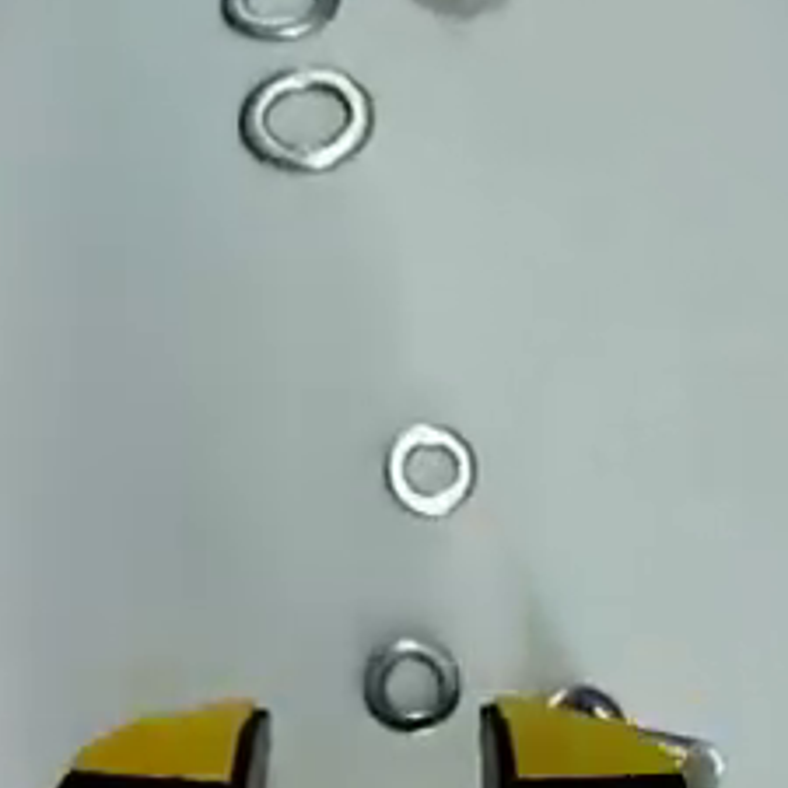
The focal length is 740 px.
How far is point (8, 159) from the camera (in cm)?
18.9
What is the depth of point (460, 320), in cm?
16.7
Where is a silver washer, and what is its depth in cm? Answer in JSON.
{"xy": [267, 145], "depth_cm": 18.5}
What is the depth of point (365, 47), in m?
0.199
